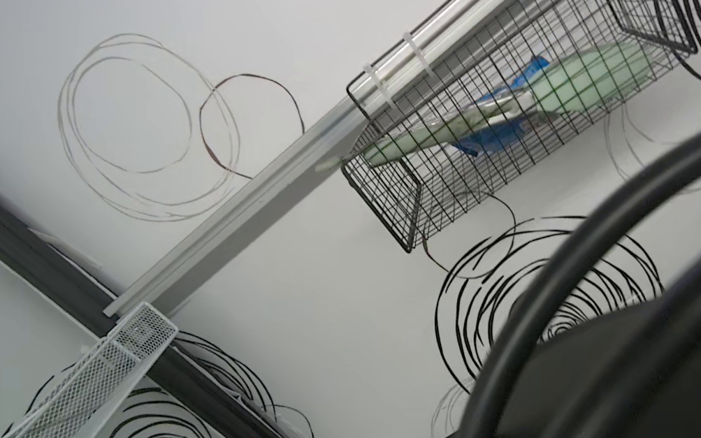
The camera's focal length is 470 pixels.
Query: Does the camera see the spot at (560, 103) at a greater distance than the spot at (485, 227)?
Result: no
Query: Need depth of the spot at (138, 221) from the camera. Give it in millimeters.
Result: Approximately 662 mm.
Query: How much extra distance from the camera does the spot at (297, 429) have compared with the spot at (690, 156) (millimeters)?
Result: The spot at (297, 429) is farther by 709 mm.
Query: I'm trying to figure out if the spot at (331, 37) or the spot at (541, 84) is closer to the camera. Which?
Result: The spot at (541, 84), it seems.
